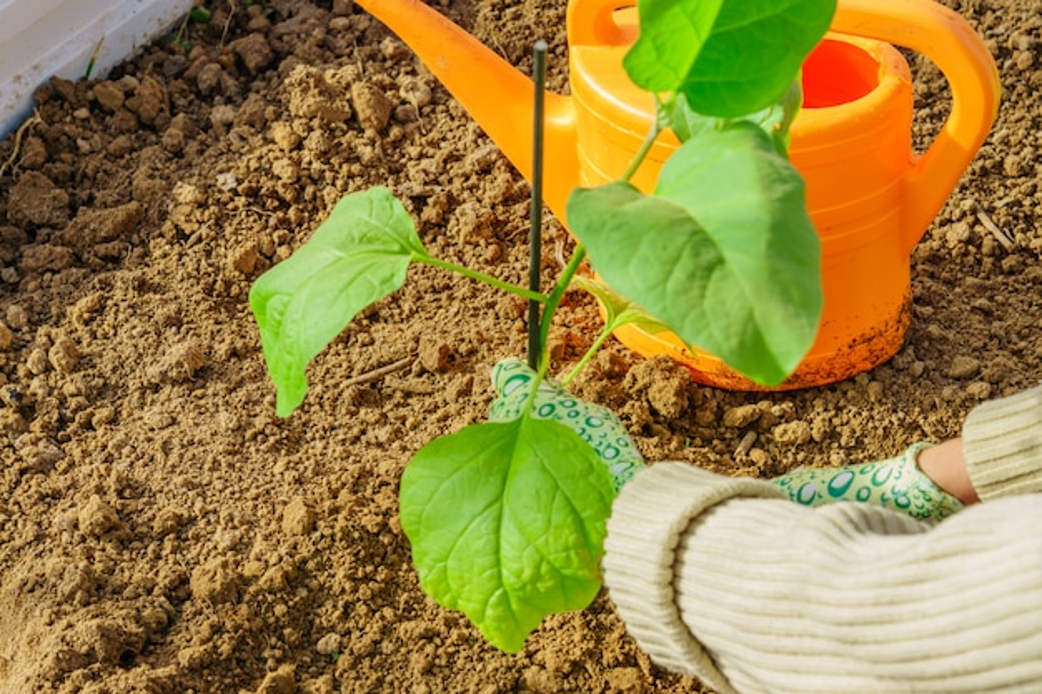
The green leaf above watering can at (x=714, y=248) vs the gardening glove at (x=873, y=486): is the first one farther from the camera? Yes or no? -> No
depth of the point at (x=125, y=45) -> I'd estimate 1.92 m.
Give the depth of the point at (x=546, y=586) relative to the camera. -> The point at (x=546, y=586) sits about 1.27 m away.
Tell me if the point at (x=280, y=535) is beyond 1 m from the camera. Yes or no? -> Yes
